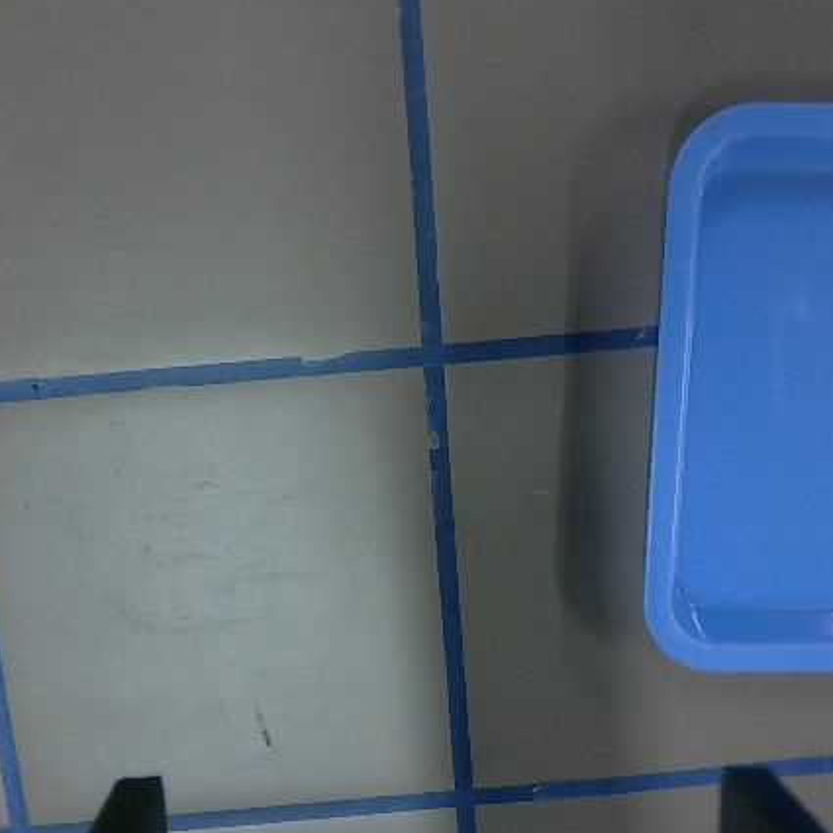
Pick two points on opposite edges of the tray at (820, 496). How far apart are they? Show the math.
Physical size ≈ 26.1 cm
Edges: (816, 106), (816, 669)
Apparent size = 669 - 106 = 563 px
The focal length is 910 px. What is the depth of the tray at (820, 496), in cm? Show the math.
Distance from the camera = focal length · physical size / apparent size = 910 · 26.1 / 563 = 42.2 cm
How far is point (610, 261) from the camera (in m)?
0.437
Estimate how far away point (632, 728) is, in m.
0.483
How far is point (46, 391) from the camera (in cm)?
44.7
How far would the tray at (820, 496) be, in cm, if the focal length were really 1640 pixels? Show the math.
Distance from the camera = focal length · physical size / apparent size = 1640 · 26.1 / 563 = 76.0 cm
